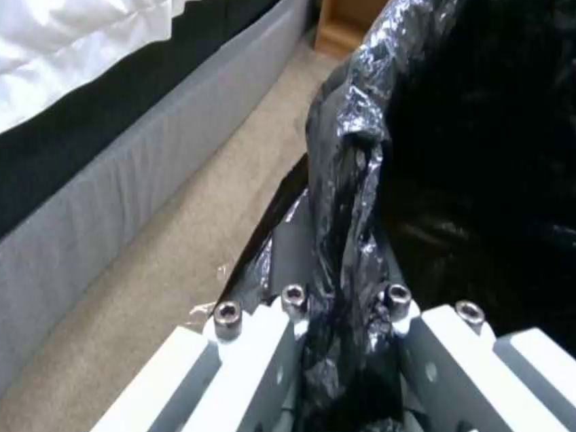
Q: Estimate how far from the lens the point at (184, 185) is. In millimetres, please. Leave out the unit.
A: 770
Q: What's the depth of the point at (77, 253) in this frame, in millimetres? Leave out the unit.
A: 512
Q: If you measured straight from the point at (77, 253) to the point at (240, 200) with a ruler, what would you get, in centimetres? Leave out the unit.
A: 35.0
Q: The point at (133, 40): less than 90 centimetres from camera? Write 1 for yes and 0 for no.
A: 1
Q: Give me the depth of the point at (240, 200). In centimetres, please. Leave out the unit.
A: 78.2
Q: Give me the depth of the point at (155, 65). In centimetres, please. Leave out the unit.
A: 55.9
